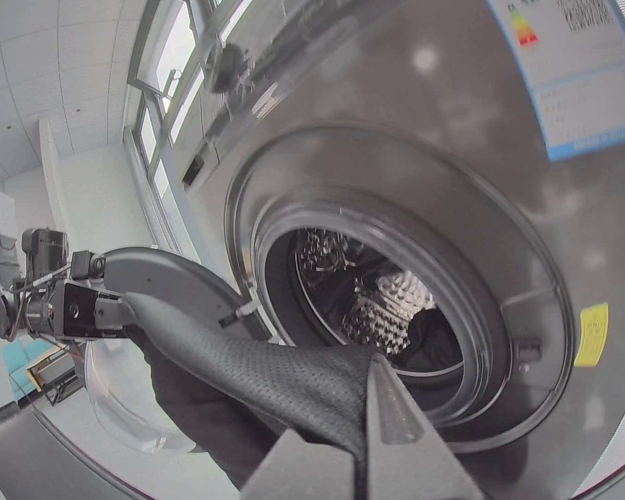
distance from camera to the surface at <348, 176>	0.18 meters
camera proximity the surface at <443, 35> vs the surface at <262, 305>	the surface at <443, 35>
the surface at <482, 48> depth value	0.07 meters
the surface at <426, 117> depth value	0.11 meters
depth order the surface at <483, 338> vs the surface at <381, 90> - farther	the surface at <483, 338>
